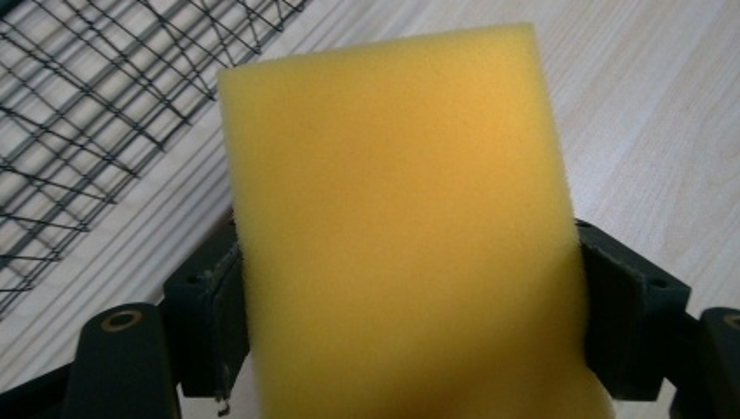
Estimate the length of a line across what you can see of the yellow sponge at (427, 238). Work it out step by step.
Physical size ≈ 7.0 cm
Edge pixels: (245, 264), (570, 219)
Size in the image = √((570 − 245)² + (264 − 219)²) = 328 px
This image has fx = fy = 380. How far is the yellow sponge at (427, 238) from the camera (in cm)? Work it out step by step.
Distance = focal length × physical size / size in the image = 380 × 7.0 / 328 = 8.1 cm
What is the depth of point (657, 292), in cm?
6.4
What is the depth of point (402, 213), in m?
0.076
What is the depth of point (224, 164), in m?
0.146
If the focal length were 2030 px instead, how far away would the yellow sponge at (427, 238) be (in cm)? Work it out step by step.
Distance = focal length × physical size / size in the image = 2030 × 7.0 / 328 = 43.3 cm
